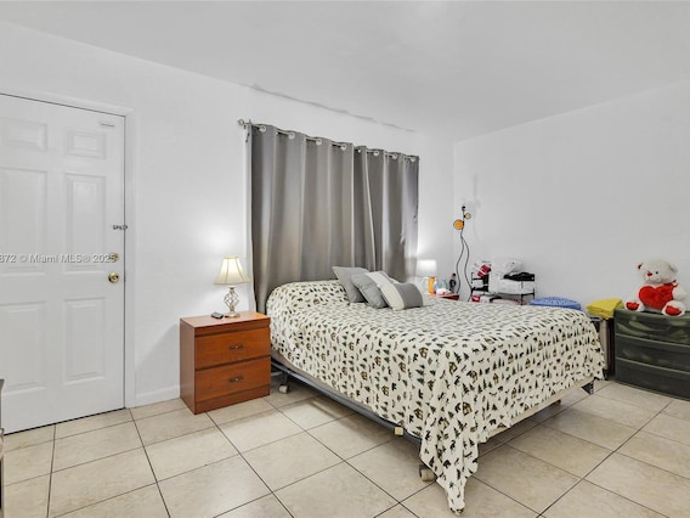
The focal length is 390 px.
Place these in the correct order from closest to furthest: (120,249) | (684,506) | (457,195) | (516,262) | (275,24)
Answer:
1. (684,506)
2. (275,24)
3. (120,249)
4. (516,262)
5. (457,195)

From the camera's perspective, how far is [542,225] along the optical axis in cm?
425

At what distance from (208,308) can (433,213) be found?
300cm

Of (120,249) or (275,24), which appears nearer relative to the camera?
(275,24)

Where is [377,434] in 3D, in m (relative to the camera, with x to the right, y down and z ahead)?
(0.21, 1.13, 2.49)

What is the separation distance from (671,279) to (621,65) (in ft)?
5.96

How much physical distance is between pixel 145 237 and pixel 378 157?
2543 millimetres

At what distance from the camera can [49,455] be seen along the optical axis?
2271 millimetres

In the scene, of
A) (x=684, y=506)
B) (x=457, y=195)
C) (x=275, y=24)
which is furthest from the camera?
(x=457, y=195)

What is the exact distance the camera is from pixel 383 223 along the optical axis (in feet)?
14.5

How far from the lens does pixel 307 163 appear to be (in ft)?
12.5

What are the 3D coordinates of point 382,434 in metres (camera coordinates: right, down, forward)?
(0.24, 1.13, 2.49)

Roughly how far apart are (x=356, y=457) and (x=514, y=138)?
390 cm

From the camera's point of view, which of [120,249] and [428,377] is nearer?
[428,377]

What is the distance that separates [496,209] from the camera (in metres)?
4.69

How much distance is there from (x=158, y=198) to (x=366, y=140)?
227 cm

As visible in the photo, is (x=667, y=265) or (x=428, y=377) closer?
(x=428, y=377)

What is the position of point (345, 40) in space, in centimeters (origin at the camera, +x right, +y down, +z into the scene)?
(1, -149, 265)

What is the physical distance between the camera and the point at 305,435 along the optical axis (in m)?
2.48

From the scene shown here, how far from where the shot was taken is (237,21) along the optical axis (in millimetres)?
2456

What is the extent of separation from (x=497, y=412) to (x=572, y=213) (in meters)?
2.85

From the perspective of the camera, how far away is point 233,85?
133 inches

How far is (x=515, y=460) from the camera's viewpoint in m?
2.19
